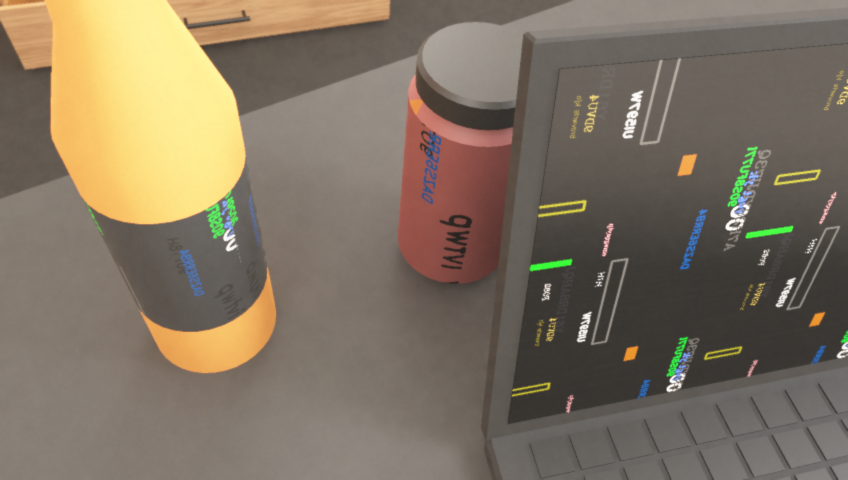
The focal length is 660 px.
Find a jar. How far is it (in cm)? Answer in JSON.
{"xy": [458, 151], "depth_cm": 27.4}
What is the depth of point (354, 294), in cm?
34.9
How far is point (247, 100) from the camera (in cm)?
143.8
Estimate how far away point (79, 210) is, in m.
0.368
